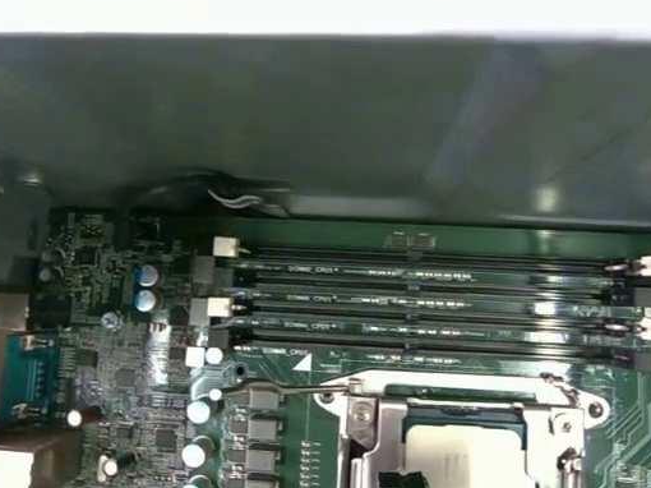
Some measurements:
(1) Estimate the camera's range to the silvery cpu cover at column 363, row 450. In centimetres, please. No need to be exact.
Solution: 17 cm
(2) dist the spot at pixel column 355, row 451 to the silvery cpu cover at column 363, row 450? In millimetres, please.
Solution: 3 mm
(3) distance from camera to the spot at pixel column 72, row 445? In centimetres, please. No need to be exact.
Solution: 18 cm
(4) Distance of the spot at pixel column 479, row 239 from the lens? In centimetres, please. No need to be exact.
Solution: 18 cm
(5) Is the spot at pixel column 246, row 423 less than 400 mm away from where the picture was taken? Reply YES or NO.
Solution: YES
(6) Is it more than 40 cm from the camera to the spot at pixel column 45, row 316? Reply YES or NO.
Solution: NO
